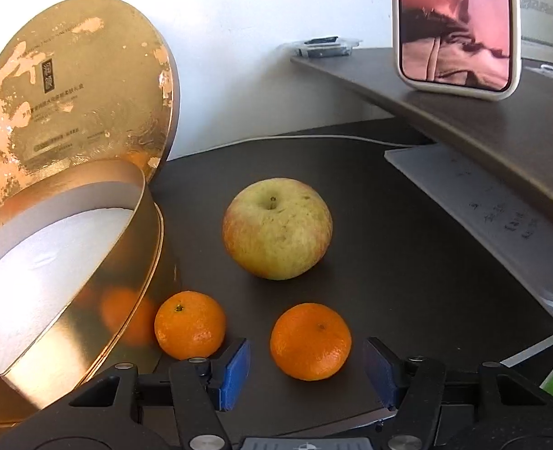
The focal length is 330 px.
what depth is the spot at pixel (364, 102) at
Round it.
Answer:
The spot at pixel (364, 102) sits about 0.53 m away.
Is the spot at pixel (128, 268) at less than 0.27 m from the camera? Reply YES or NO.
Answer:
YES
From where this photo was taken, how far away is the spot at pixel (480, 393)? Round it.
Answer:
That's 0.07 m.
